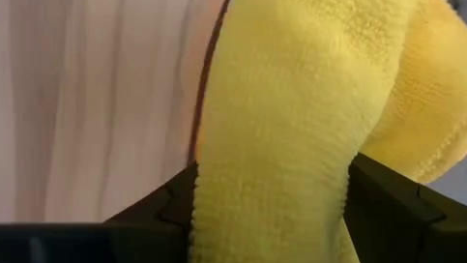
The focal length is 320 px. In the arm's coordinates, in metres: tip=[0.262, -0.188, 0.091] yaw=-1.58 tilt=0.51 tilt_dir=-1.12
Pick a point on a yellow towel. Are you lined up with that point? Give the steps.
Yellow towel: at (336, 43)
Going straight down, the gripper lands at: (203, 113)
Offset right in the picture ~ 0.000 m
Offset up in the picture ~ 0.038 m
Picture right, in the arm's axes = (cos(yaw), sin(yaw)) = (cos(-1.58), sin(-1.58)) = (-0.009, -1.000)
Picture up, in the arm's axes = (-sin(yaw), cos(yaw)) = (1.000, -0.009)
Move = offset right * picture right + offset up * picture up = 0.000 * (-0.009, -1.000) + 0.038 * (1.000, -0.009) = (0.038, 0.000) m
Target = tip + move = (0.262, -0.188) + (0.038, 0.000) = (0.300, -0.188) m
Distance to move = sqrt(0.038**2 + 0.000**2) = 0.038 m
Lined up (within 0.02 m)? 0.038 >= 0.02, so no
